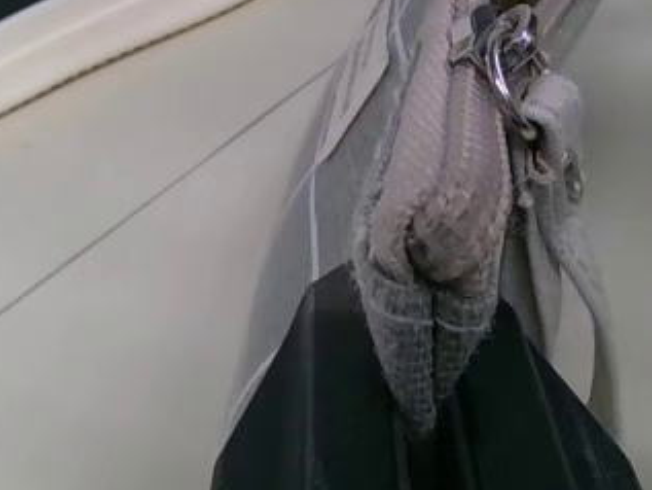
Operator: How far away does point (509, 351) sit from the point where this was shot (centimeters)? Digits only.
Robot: 7.0
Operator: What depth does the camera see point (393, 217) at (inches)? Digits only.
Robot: 2.6
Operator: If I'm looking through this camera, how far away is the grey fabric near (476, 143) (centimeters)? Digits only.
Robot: 7.0
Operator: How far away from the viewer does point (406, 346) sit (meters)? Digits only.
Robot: 0.067
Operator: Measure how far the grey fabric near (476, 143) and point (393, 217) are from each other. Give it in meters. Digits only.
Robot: 0.012
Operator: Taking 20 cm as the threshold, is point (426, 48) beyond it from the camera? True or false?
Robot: False.
